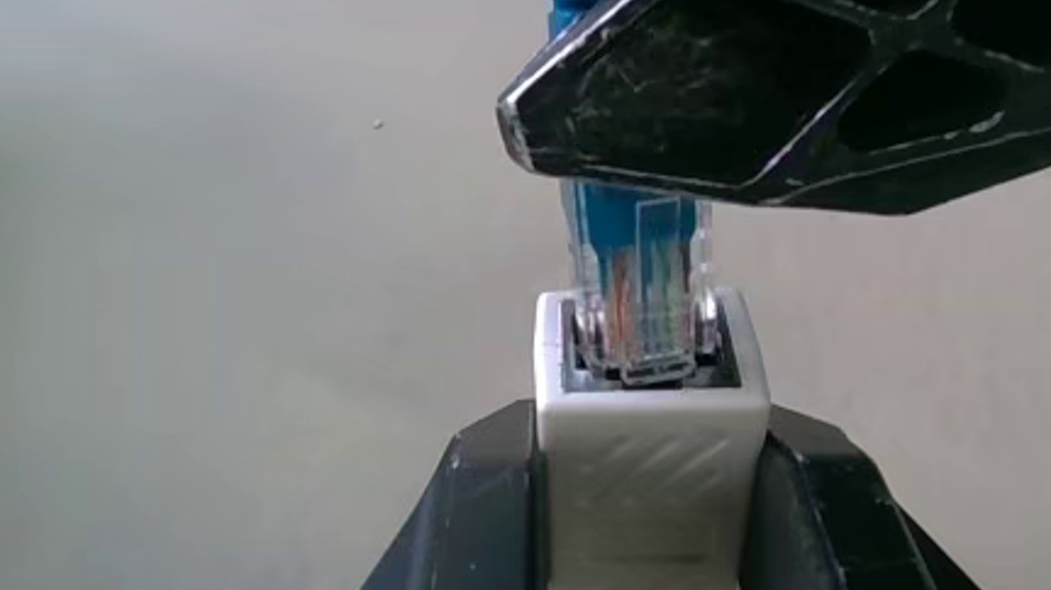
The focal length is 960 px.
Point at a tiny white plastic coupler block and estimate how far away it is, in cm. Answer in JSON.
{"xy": [649, 466], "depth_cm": 8.6}
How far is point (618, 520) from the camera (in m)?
0.089
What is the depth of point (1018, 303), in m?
0.144
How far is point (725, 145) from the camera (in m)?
0.067
